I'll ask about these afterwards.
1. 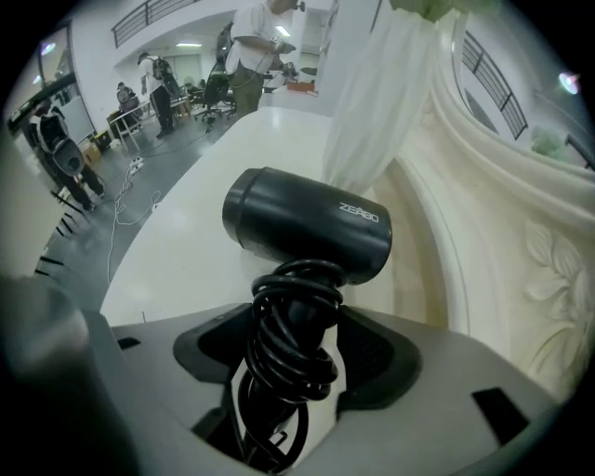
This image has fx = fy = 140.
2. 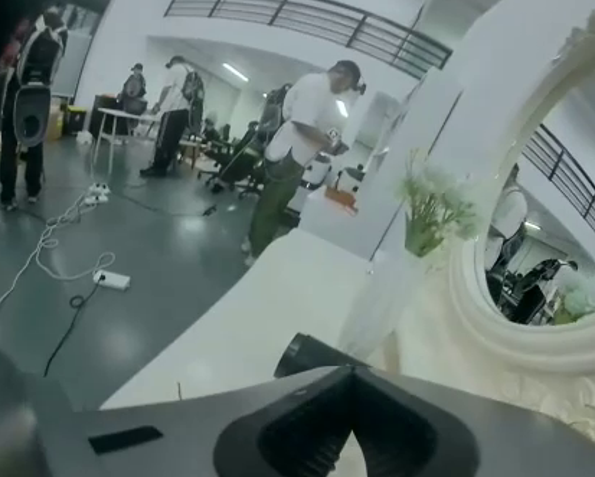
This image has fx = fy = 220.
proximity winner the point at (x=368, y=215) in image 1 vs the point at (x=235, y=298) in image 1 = The point at (x=368, y=215) in image 1.
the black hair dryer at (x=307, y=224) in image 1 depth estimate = 9.9 centimeters.
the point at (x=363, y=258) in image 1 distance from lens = 10.0 centimeters.
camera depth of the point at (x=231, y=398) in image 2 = 7.0 centimeters.
